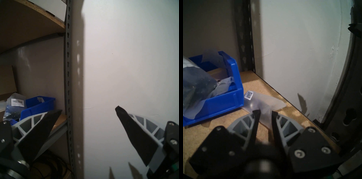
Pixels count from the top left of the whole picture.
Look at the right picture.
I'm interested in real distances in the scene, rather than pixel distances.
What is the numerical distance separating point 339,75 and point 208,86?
793mm

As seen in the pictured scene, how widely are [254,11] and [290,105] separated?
304mm

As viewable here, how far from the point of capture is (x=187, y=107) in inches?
2.92

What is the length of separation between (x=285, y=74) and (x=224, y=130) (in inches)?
15.50

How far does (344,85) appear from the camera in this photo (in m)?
0.594

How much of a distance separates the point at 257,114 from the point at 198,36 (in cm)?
27.7

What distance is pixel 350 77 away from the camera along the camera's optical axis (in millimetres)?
531

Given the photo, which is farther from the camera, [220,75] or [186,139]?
[220,75]

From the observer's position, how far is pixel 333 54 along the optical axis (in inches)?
22.38

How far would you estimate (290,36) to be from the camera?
0.349 metres

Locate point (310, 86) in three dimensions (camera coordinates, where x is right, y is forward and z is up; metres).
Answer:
(0.260, 0.602, 0.017)

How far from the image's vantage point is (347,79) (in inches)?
21.95

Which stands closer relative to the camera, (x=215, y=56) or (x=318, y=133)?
(x=318, y=133)

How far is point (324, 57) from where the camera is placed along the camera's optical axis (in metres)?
0.537

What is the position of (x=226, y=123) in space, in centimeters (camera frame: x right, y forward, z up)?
(-6.4, 11.3, -4.8)

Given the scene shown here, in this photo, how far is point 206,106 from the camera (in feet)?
0.324

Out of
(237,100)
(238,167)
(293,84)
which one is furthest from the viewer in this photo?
(293,84)
